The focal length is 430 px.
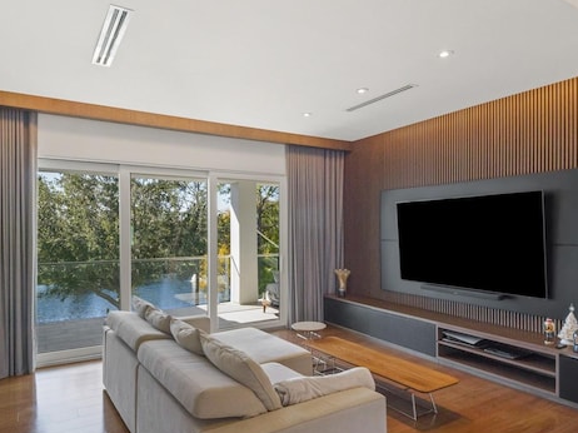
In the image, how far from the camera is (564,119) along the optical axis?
3.77 metres

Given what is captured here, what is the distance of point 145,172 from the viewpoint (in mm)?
4956

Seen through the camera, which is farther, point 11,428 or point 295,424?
point 11,428

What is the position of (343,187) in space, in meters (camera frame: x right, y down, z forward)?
(0.81, -0.43, 6.42)

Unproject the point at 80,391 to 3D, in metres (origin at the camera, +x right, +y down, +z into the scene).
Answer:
(-1.78, 1.49, 3.63)

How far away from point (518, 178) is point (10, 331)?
197 inches

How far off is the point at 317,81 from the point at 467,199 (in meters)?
2.02

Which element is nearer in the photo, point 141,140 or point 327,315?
point 141,140

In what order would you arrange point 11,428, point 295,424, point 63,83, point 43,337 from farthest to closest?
point 43,337, point 63,83, point 11,428, point 295,424

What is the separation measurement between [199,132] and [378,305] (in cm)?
301

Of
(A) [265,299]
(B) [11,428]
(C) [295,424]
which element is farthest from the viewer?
(A) [265,299]

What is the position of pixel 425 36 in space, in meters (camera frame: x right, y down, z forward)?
(0.89, -1.16, 2.82)

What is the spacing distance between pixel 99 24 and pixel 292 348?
2.65 metres

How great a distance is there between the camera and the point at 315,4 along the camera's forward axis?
7.92ft

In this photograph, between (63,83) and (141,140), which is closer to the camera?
(63,83)

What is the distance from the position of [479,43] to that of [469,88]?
956 mm

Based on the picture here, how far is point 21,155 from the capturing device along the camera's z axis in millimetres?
4187

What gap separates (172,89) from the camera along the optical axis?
12.7ft

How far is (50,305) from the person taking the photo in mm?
4415

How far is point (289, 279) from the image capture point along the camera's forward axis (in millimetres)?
5968

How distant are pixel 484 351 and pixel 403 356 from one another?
95 centimetres

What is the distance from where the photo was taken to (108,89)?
12.7 feet

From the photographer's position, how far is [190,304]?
17.3 feet
